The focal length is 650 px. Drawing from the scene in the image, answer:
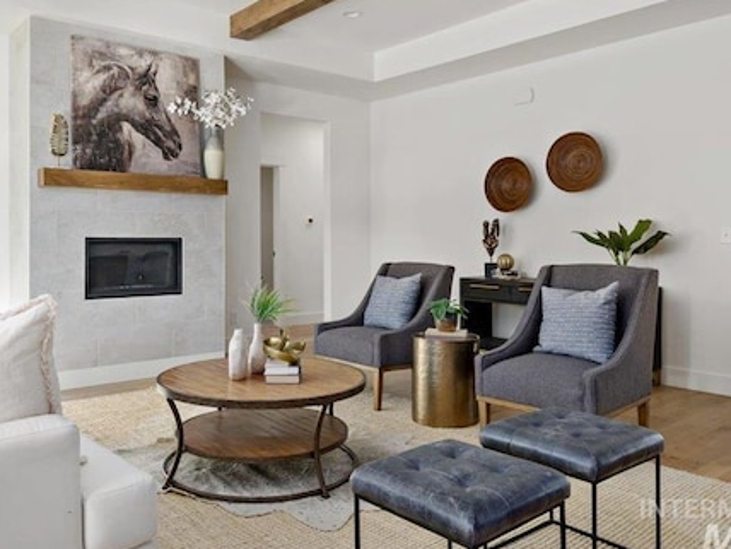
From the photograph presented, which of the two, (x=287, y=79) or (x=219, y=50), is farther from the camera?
(x=287, y=79)

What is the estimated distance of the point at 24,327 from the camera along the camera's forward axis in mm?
1534

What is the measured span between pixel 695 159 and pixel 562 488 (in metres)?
3.89

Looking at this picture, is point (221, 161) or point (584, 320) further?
point (221, 161)

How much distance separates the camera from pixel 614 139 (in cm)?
537

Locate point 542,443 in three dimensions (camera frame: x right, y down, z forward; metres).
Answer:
(0.57, 0.54, 2.16)

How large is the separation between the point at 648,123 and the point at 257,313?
3672 millimetres

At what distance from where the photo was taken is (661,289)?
16.7 feet

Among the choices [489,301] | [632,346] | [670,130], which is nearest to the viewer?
[632,346]

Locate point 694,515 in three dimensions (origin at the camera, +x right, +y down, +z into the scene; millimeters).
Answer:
(1270, 932, 2638)

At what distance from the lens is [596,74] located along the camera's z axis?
5.45 m

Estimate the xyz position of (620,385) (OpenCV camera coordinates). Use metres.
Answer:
(1.22, 0.53, 3.23)

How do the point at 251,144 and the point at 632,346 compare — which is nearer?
the point at 632,346

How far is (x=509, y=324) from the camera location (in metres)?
6.19

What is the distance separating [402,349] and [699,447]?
1.68m

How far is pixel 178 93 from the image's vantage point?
5.12 meters

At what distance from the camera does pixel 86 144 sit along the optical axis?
468 cm

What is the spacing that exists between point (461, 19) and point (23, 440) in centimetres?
506

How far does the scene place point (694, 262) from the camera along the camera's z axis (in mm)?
4940

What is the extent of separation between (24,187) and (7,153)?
0.56 meters

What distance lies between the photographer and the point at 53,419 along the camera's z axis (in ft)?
4.91

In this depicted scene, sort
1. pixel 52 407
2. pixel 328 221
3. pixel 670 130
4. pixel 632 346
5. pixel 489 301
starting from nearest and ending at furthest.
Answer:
pixel 52 407, pixel 632 346, pixel 670 130, pixel 489 301, pixel 328 221

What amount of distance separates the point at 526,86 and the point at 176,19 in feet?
10.3
